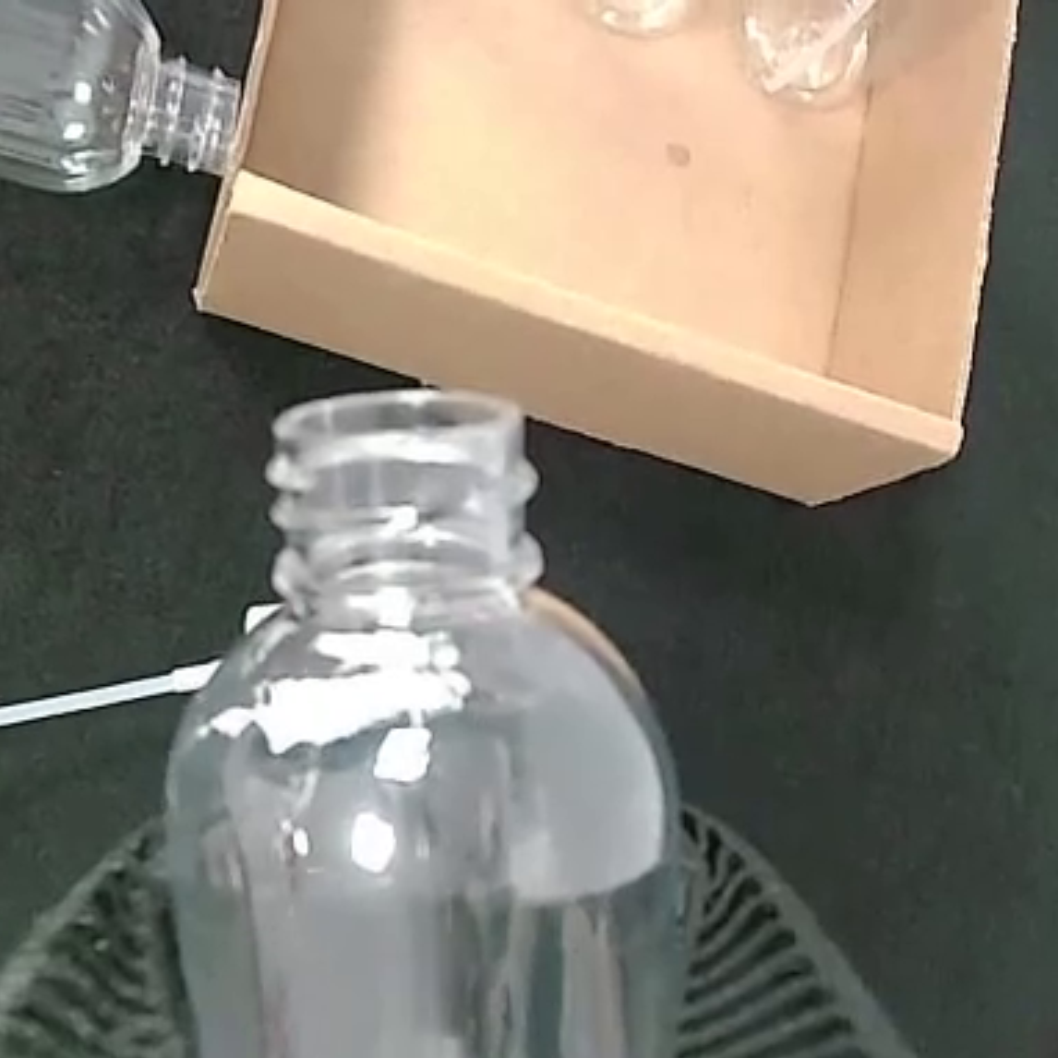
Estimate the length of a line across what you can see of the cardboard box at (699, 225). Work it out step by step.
Physical size: about 15.3 cm
Endpoints: (235, 167), (986, 261)
Size in pixels = sqrt((986 - 235)^2 + (261 - 167)^2) = 757 px
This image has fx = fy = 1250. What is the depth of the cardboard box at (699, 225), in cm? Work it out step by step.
Distance from the camera = focal length * physical size / size in pixels = 1250 * 15.3 / 757 = 25.3 cm
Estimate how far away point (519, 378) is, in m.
0.253
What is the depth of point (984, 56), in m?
0.265
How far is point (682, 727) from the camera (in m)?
0.281
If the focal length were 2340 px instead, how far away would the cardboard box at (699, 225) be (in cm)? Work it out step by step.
Distance from the camera = focal length * physical size / size in pixels = 2340 * 15.3 / 757 = 47.3 cm
